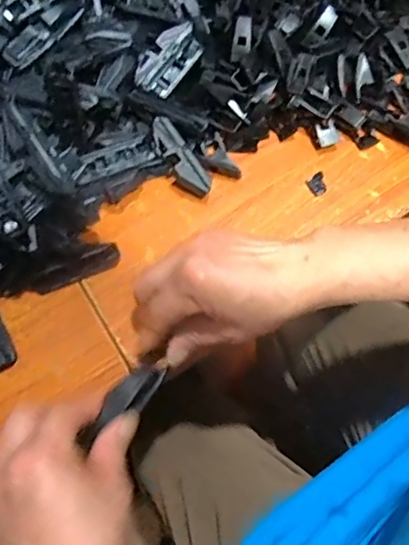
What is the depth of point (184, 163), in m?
0.419
